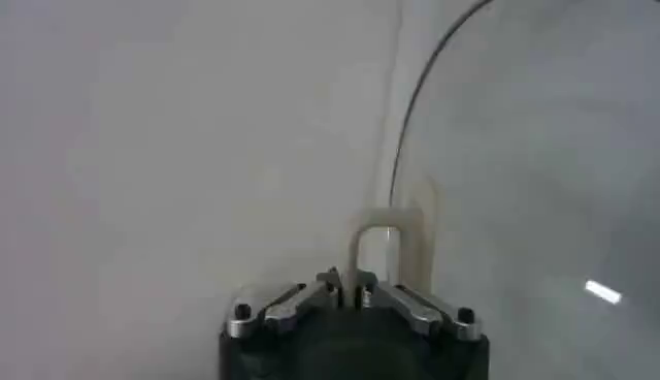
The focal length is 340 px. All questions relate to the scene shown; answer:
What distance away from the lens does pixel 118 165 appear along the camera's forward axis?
1.575 ft

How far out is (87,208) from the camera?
47.1 centimetres

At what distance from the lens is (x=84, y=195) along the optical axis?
47.2 centimetres

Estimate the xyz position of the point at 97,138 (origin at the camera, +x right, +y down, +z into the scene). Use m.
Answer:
(-0.329, -0.074, 0.482)

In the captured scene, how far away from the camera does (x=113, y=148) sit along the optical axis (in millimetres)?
482

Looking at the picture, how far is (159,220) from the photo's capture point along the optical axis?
19.08 inches

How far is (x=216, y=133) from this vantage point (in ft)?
1.619

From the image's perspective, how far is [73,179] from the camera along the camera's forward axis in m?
0.474

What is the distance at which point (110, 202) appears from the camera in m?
0.476

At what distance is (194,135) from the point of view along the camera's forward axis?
19.41 inches
